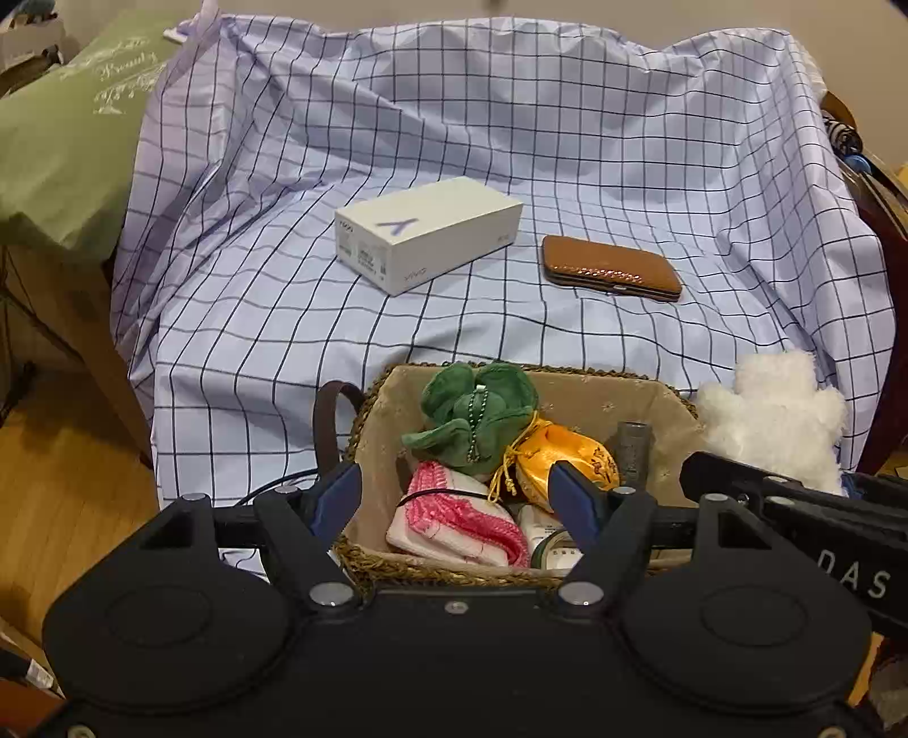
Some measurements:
Query: Estimate the distance that separates the woven basket at pixel (591, 401) and the white box at pixel (402, 239).
Result: around 7.9 inches
Query: check: width of the green plush at pixel (455, 398) < 1 inch? True or false?
Result: false
Query: closest to cam between the white box at pixel (402, 239) and the green plush at pixel (455, 398)?
Result: the green plush
